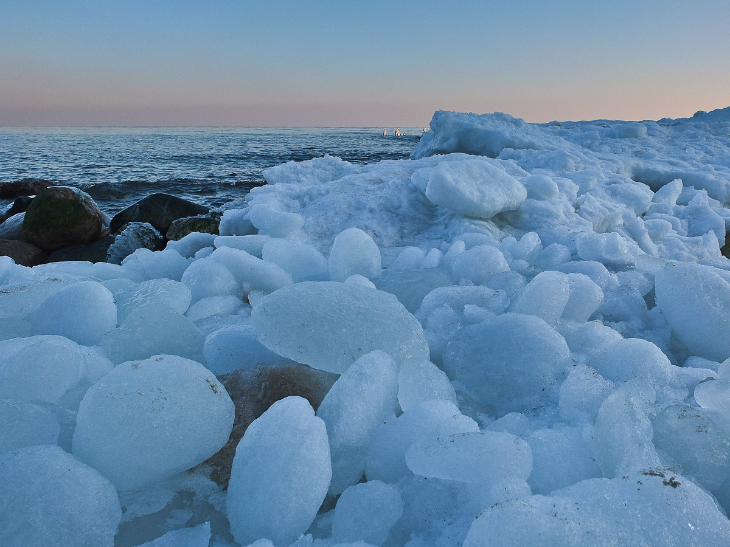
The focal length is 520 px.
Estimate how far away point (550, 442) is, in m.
1.065
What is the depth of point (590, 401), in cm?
121.7
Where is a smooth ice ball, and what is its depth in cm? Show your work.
Position in the image: (336, 325)
Opposite edges: (251, 318), (422, 332)
Size in the image = √((422 − 251)² + (332 − 318)²) = 172 px
Real size ≈ 45.2 cm
Depth = focal length × real size ÷ size in the image = 520 × 45.2 ÷ 172 = 136.7 cm
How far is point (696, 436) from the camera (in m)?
1.024
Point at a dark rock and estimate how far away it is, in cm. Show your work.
Position in the image: (259, 400)
Opposite edges: (199, 466), (306, 365)
Size in the image = √((306 − 199)² + (466 − 365)²) = 147 px
Real size ≈ 36.7 cm
Depth = focal length × real size ÷ size in the image = 520 × 36.7 ÷ 147 = 129.8 cm
